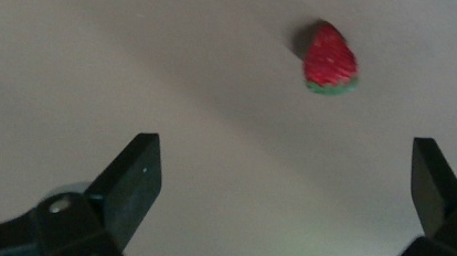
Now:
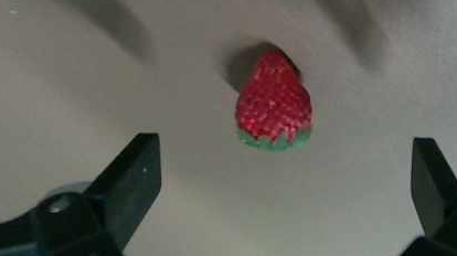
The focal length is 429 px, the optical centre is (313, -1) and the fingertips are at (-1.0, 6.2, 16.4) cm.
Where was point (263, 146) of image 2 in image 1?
[327, 91]
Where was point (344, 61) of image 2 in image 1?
[376, 28]
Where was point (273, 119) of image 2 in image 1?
[333, 71]
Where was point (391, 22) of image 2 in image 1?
out of view
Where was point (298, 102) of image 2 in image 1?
[348, 58]
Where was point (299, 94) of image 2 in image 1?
[348, 53]
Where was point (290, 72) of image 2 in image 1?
[340, 39]
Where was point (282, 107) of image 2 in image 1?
[337, 63]
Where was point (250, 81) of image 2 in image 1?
[312, 47]
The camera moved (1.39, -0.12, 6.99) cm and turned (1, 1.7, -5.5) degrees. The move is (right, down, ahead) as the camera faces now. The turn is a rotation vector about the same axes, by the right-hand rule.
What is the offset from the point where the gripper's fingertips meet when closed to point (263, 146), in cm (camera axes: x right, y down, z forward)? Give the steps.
Match in image 1: (327, 91)
Lens distortion: small
Without the rotation = (327, 91) rotated by (-1, -1.7, 5.5) degrees = (305, 99)
Shift in y = 99 - 146 = -47 px
Pixels from centre = 99 - (-1) = 100 px
Depth = (focal length * move down - pixels from centre * move ahead) / shift = (429 * (-0.12) - 100 * 6.99) / (-47) = (-51.48 - 699) / (-47) = -750.48 / (-47) = 16.0 cm
Right of the camera = (x - centre x) * depth / focal length = (263 - 313) * 16.0 / 429 = -1.9 cm
Down from the camera = (y - centre y) * depth / focal length = (146 - (-1)) * 16.0 / 429 = 5.5 cm
Offset = (right, down, depth) - fingertips = (-1.9, 5.5, 16.0) - (-1.0, 6.2, 16.4) = (-0.9, -0.7, -0.4) cm
Between the fingers? yes
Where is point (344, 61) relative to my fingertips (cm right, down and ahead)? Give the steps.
Match in image 1: (376, 28)
Lens distortion: small
Without the rotation = (376, 28) rotated by (-1, -1.7, 5.5) degrees = (360, 41)
Shift in y = 41 - 61 = -20 px
Pixels from centre = 41 - (-1) = 42 px
Depth = (focal length * move down - pixels from centre * move ahead) / shift = (429 * (-0.12) - 42 * 6.99) / (-20) = (-51.48 - 293.58) / (-20) = -345.06 / (-20) = 17.3 cm
Right of the camera = (x - centre x) * depth / focal length = (344 - 313) * 17.3 / 429 = 1.3 cm
Down from the camera = (y - centre y) * depth / focal length = (61 - (-1)) * 17.3 / 429 = 2.5 cm
Offset = (right, down, depth) - fingertips = (1.3, 2.5, 17.3) - (-1.0, 6.2, 16.4) = (2.3, -3.7, 0.9) cm
Between the fingers? no
